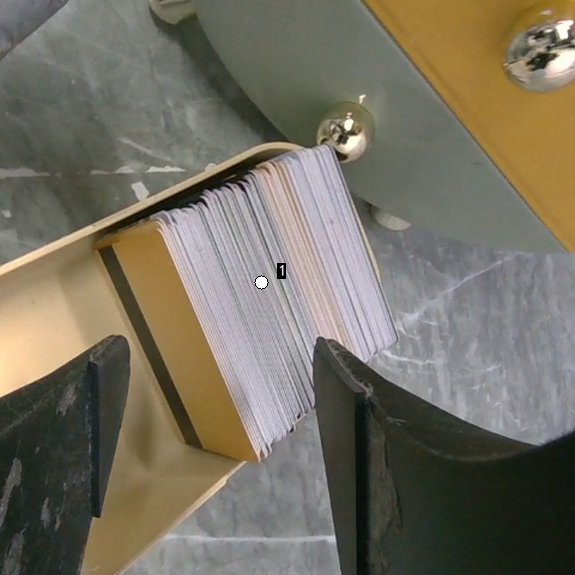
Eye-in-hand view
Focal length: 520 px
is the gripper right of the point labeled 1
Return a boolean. False
